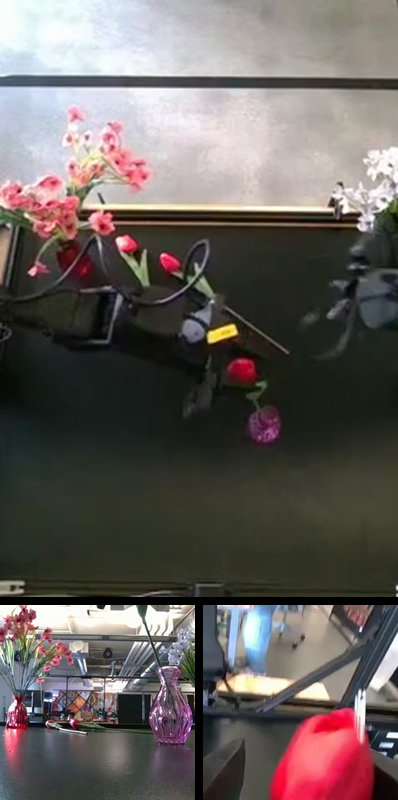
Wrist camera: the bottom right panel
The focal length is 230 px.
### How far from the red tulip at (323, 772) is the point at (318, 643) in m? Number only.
3.45

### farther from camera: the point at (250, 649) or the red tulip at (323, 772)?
point at (250, 649)

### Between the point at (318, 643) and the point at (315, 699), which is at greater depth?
point at (318, 643)

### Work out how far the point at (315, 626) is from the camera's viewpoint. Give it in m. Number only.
3.96

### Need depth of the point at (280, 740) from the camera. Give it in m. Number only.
0.52

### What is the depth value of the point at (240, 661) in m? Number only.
2.22

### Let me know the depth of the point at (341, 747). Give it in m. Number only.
0.07

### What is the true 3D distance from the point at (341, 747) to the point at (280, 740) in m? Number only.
0.46

